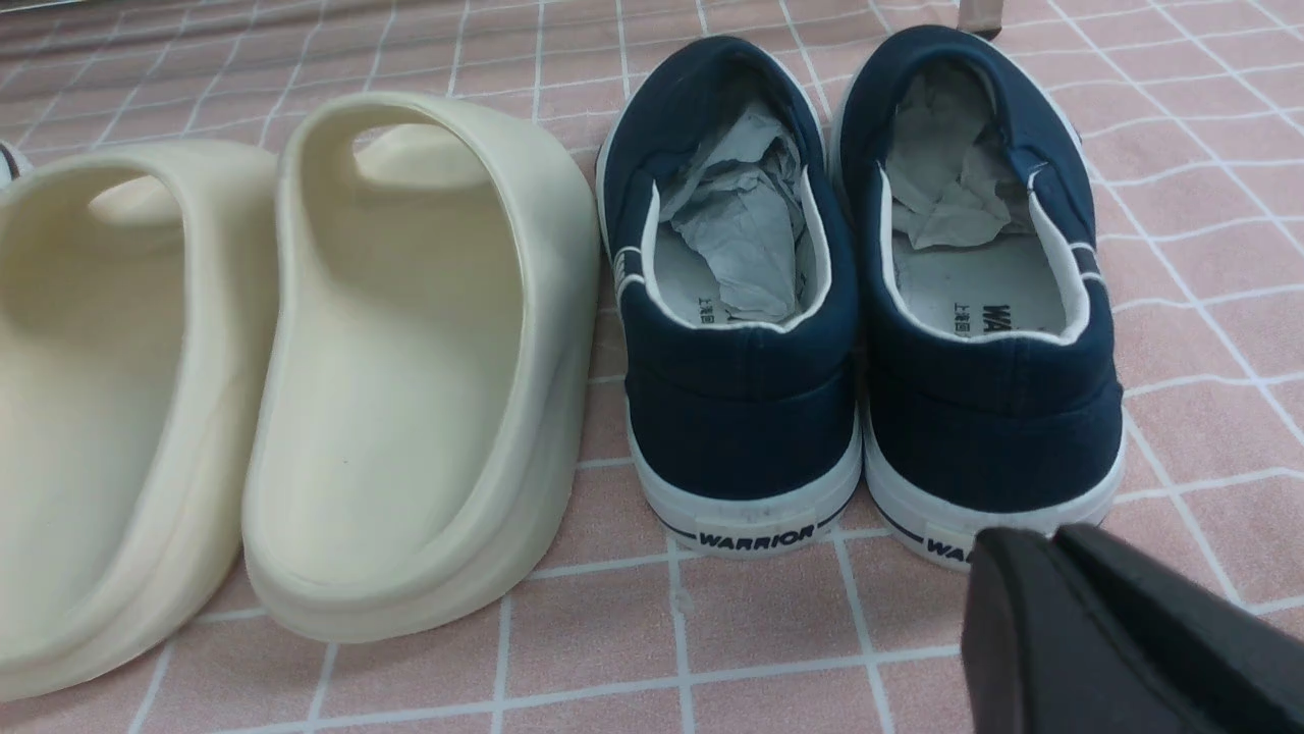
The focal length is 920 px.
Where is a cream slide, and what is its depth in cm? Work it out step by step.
Location: (419, 441)
Opposite edges: (272, 357), (584, 390)
Apparent size = sqrt((584 - 272)^2 + (390 - 357)^2) = 314 px
True size ≈ 9.9 cm
Depth = focal length * true size / apparent size = 920 * 9.9 / 314 = 29.0 cm
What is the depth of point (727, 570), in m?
0.27
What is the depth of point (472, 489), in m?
0.27
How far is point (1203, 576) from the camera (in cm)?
24.9
